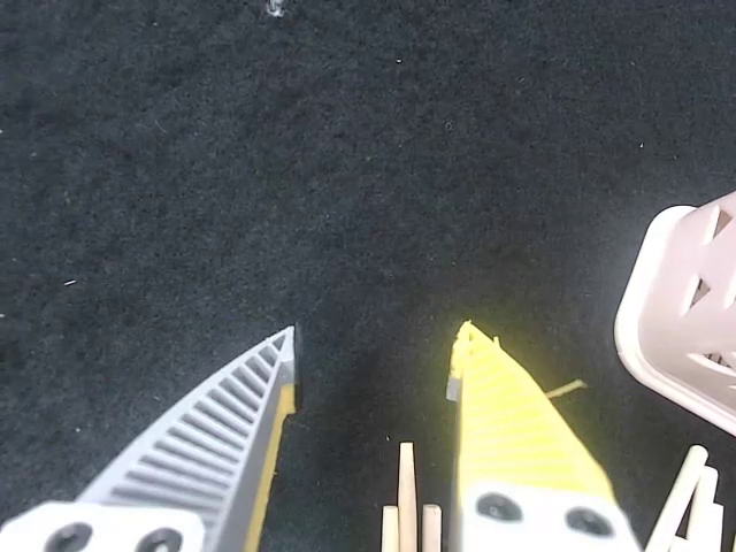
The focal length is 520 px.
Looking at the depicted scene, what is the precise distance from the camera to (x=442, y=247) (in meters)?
0.185

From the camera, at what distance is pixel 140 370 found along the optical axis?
0.515 feet

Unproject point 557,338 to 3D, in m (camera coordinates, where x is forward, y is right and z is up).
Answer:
(0.183, 0.071, -0.024)

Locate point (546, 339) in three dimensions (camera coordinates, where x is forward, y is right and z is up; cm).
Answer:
(18.3, 6.7, -2.5)

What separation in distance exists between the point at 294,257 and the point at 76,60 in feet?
0.328

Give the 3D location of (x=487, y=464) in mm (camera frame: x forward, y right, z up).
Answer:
(90, 23, -33)

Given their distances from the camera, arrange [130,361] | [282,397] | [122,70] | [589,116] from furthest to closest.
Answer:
[589,116] > [122,70] > [130,361] > [282,397]

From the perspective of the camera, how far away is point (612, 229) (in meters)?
0.198

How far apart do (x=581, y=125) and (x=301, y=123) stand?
0.110 m

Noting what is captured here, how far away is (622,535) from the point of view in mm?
74

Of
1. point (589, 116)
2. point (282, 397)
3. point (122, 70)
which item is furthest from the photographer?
point (589, 116)

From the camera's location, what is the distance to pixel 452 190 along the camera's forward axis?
7.53 inches

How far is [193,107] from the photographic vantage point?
181 mm

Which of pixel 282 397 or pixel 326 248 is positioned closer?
pixel 282 397

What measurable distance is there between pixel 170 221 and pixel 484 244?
108mm

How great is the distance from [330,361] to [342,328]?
1.1 cm

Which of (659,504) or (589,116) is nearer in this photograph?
(659,504)

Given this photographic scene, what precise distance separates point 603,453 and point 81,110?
208mm

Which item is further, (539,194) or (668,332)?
(539,194)

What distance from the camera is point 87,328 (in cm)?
15.7

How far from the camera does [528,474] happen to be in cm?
8.7

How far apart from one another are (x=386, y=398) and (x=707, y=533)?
0.118 m

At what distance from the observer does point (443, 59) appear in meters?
0.205
